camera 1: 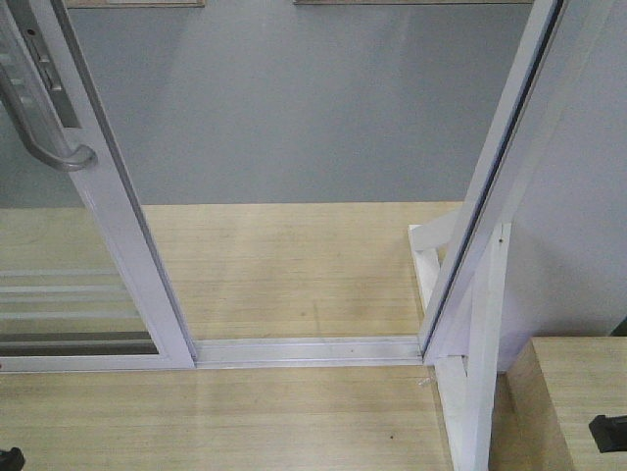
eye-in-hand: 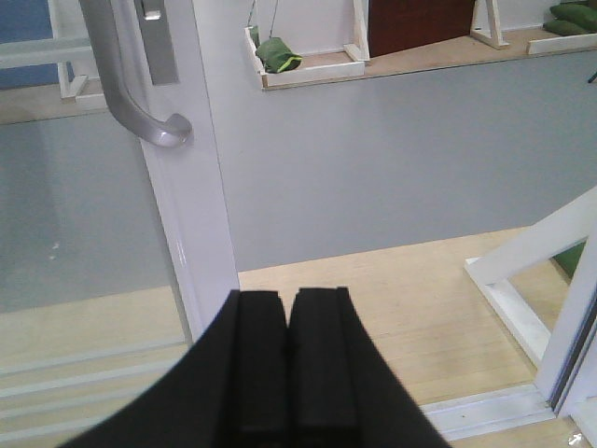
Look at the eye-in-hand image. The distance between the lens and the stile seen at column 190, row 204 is 54.0 centimetres.
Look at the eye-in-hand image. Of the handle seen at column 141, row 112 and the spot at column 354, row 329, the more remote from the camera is the handle seen at column 141, row 112.
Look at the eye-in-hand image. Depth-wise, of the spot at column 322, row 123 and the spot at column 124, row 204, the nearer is the spot at column 124, row 204.
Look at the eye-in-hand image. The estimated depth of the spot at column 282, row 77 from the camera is 264.2 centimetres.
